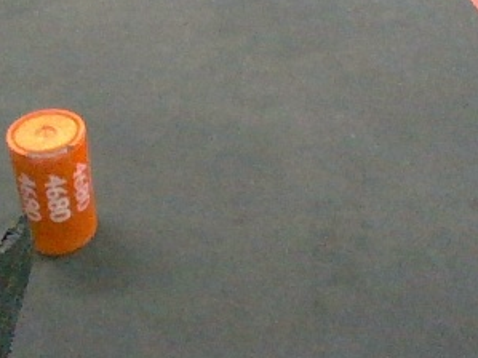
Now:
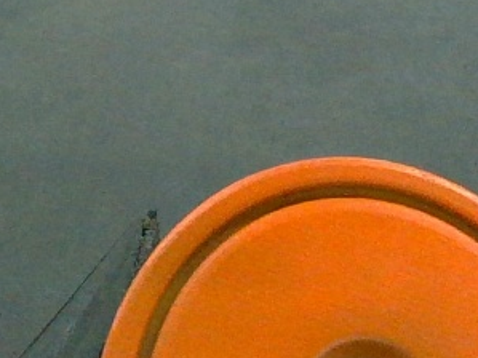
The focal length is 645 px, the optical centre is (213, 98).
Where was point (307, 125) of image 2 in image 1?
[272, 91]
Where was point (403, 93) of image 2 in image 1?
[362, 67]
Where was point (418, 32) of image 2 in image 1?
[382, 20]
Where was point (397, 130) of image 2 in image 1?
[352, 94]
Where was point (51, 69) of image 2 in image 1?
[51, 52]
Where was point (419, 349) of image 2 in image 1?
moved
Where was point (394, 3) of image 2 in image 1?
out of view
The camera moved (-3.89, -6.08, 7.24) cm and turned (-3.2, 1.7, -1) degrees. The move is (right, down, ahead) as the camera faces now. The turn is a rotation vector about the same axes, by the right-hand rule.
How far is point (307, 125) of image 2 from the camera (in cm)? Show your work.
In image 1: (272, 91)
Lens distortion: small
Without the rotation = (272, 91) rotated by (3.2, -1.7, 1) degrees = (253, 56)
Disparity in y = 56 - 125 = -69 px
Pixels from centre = 56 - 98 = -42 px
Depth = (focal length * move down - pixels from centre * move ahead) / disparity = (645 * (-6.08) - (-42) * 7.24) / (-69) = (-3921.6 - (-304.08)) / (-69) = -3617.52 / (-69) = 52.4 cm
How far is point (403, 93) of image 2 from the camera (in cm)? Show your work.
In image 1: (362, 67)
Lens distortion: small
Without the rotation = (362, 67) rotated by (3.2, -1.7, 1) degrees = (343, 34)
Disparity in x = 343 - 403 = -60 px
Pixels from centre = 343 - 213 = 130 px
Depth = (focal length * move right - pixels from centre * move ahead) / disparity = (645 * (-3.89) - 130 * 7.24) / (-60) = (-2509.05 - 941.2) / (-60) = -3450.25 / (-60) = 57.5 cm
